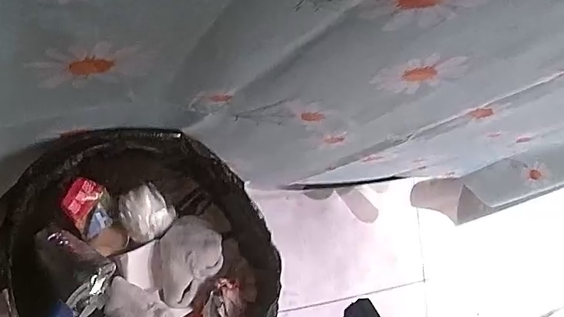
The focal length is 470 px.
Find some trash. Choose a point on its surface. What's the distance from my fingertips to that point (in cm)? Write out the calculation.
Where the fingertips would meet: at (211, 311), depth ≈ 13.1 cm
Trash: at (190, 251), depth ≈ 45.6 cm
Forward = object depth − fingertip depth = 45.6 − 13.1 = 32.5 cm
Right of the fingertips ≈ -2.0 cm
Down from the fingertips ≈ 2.7 cm
Distance = √(forward² + right² + down²) = √(32.5² + (-2.0)² + 2.7²) = 32.7 cm
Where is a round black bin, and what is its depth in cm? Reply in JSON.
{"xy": [117, 157], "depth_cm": 41.6}
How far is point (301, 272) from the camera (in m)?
1.07
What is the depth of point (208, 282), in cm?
45.5
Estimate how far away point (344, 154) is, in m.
0.46
